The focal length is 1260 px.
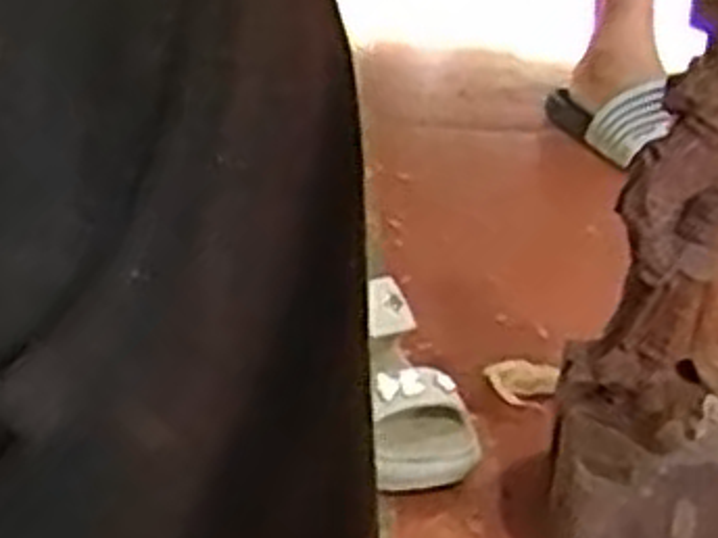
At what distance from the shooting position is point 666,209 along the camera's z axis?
0.69 m

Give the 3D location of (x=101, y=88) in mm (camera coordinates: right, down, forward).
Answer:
(-52, -36, 254)

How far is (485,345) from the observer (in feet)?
3.58

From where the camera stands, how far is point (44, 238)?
26.0cm

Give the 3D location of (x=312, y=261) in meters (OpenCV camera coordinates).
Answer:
(-0.012, -0.002, 0.305)

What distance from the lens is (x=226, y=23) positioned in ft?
0.86

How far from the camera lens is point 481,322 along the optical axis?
1100mm

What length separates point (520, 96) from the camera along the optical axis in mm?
1531

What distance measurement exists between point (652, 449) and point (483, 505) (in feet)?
0.43

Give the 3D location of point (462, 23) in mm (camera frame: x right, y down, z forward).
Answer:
(129, -311, 1662)

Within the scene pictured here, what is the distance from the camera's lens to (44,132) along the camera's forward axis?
10.02 inches

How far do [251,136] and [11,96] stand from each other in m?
0.05

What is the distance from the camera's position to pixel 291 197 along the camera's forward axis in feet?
0.97

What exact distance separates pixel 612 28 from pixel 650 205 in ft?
2.44

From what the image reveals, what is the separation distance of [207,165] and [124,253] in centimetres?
2.6

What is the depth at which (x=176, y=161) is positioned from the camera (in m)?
0.27

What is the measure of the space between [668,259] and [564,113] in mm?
780

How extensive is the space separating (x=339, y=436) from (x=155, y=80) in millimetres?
112
